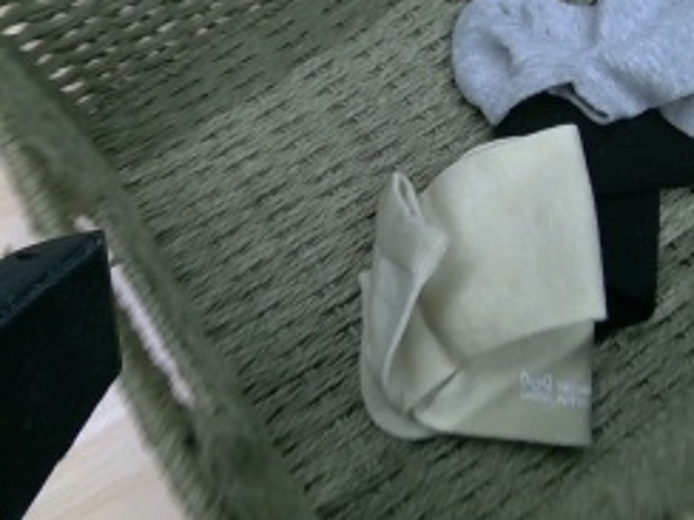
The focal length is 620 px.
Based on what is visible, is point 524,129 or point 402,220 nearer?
point 402,220

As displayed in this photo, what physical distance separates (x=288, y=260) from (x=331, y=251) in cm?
1.9

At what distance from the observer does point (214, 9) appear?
0.935ft

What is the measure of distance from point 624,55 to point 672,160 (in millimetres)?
48

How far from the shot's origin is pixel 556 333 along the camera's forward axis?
229 mm

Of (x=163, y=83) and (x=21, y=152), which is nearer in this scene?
(x=21, y=152)

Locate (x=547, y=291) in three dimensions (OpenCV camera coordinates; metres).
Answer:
(0.071, 0.011, 0.214)

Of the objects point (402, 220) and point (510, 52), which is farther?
point (510, 52)

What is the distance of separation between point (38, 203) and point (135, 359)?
50 mm

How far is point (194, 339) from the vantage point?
0.227 meters

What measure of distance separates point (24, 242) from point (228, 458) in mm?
178

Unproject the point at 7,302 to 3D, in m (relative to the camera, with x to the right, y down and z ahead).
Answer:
(-0.039, 0.005, 0.072)

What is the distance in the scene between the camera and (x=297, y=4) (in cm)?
30.2

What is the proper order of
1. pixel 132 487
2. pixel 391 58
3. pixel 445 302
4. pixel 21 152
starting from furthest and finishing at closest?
pixel 391 58, pixel 132 487, pixel 445 302, pixel 21 152

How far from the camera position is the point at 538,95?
0.853 feet

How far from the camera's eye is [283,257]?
0.879 feet

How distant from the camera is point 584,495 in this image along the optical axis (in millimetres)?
224

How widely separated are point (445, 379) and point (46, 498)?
0.171 meters

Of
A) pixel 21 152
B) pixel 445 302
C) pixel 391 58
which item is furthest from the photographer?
pixel 391 58

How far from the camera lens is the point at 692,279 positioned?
248mm

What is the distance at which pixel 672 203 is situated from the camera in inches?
10.17

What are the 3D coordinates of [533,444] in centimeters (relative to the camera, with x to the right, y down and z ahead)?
(7.2, 7.2, 23.7)
